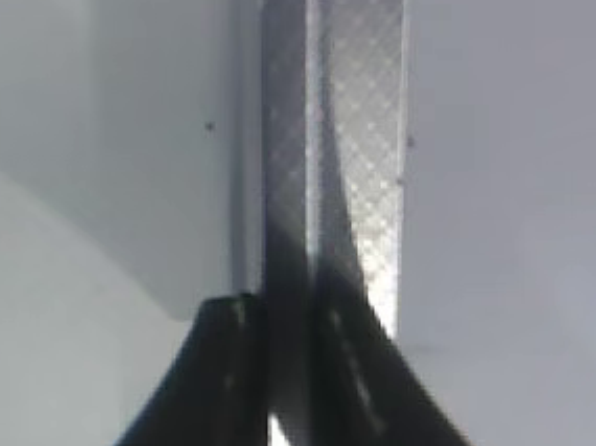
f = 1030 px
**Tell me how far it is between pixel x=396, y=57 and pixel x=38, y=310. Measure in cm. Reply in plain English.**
Around 4.7 centimeters.

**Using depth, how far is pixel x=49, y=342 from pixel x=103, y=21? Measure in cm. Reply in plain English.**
That's roughly 3.8 centimeters.

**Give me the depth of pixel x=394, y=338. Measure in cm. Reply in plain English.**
It's about 11.8 centimeters away.

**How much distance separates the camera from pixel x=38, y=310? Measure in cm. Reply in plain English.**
Somewhere near 11.2 centimeters.

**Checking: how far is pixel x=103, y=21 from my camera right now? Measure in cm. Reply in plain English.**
About 9.5 centimeters.

